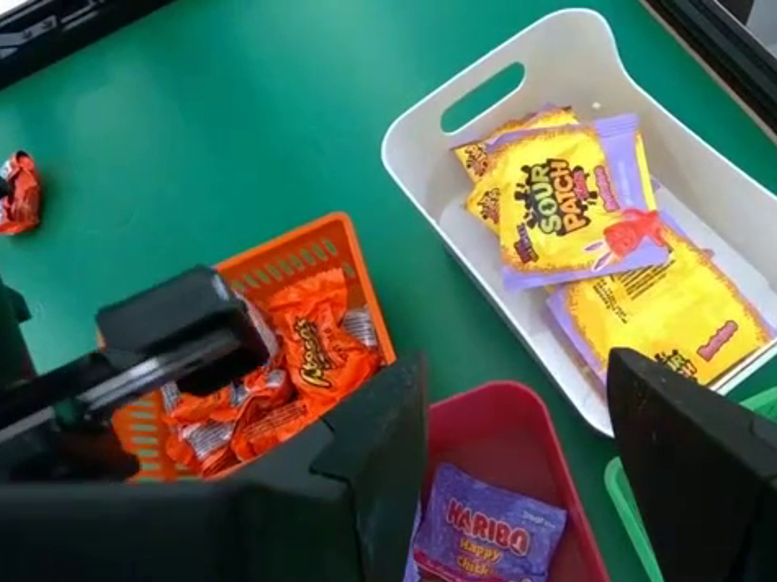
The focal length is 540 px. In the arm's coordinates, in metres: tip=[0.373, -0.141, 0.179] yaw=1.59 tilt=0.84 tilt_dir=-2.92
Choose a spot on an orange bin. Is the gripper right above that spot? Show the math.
Orange bin: at (319, 247)
Where the gripper would land: (554, 469)
Error right in the image ≈ -0.122 m
Error up in the image ≈ 0.122 m
Image right, in the arm's axes = (cos(yaw), sin(yaw)) = (cos(1.59), sin(1.59)) = (-0.019, 1.000)
Image up, in the arm's axes = (-sin(yaw), cos(yaw)) = (-1.000, -0.019)
Move = error right * image right + error up * image up = -0.122 * (-0.019, 1.000) + 0.122 * (-1.000, -0.019) = (-0.120, -0.124) m
Target = tip + move = (0.373, -0.141) + (-0.120, -0.124) = (0.253, -0.265) m
Length of the move = sqrt((-0.120)^2 + (-0.124)^2) = 0.173 m
Lined up (within 0.02 m)? 0.173 >= 0.02, so no
